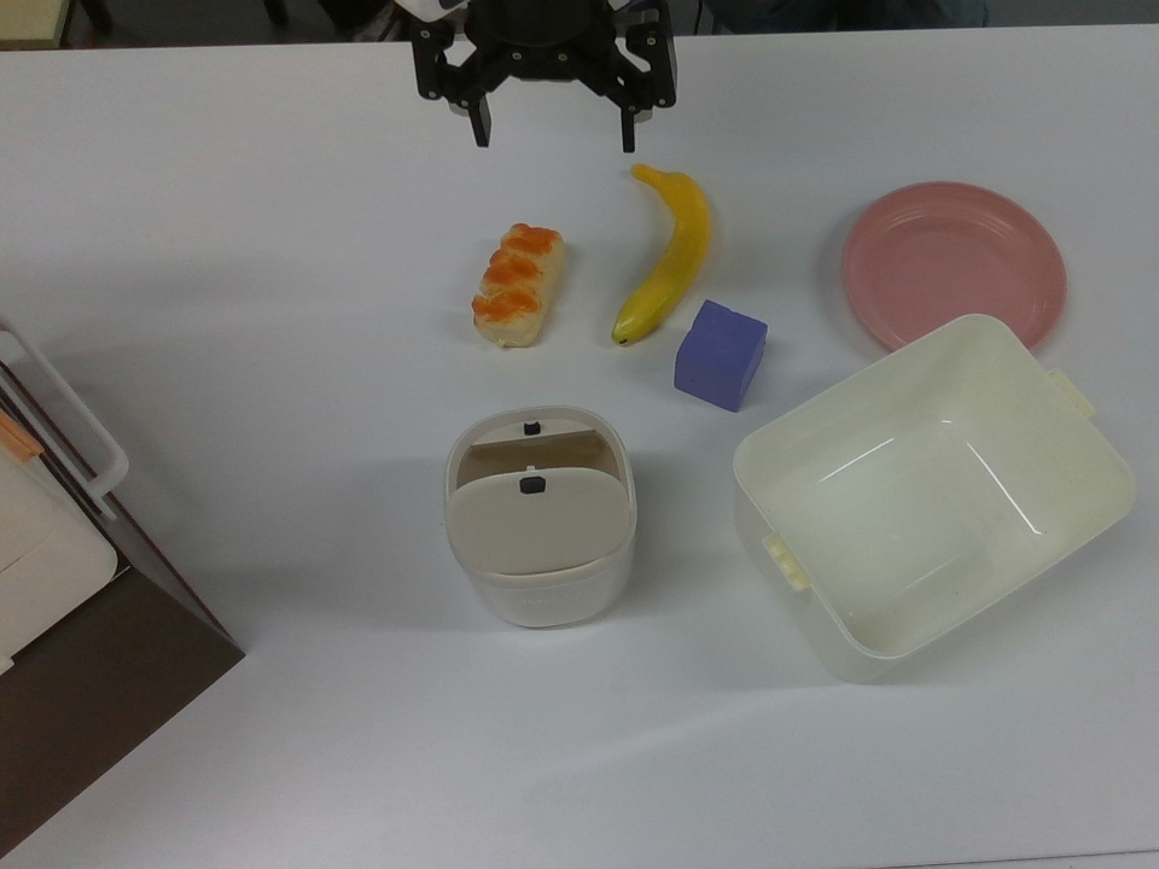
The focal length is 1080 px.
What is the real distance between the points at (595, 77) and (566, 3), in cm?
7.0
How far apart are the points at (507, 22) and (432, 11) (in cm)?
6.6
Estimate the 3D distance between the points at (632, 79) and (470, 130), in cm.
11.0
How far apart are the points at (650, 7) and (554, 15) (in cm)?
6.9
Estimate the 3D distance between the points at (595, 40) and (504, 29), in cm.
5.9
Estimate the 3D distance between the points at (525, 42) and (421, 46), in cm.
7.7
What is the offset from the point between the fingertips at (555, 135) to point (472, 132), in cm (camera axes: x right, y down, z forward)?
-5.1, 0.0, -1.0
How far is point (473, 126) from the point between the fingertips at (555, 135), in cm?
5.3
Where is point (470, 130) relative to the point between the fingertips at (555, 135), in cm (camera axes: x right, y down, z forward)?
-5.3, 0.0, -1.1
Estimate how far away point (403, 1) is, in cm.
49.2
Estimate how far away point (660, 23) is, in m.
0.60
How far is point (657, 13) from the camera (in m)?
0.60
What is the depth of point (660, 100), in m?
0.63
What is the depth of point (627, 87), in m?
0.63
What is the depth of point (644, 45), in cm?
59.5
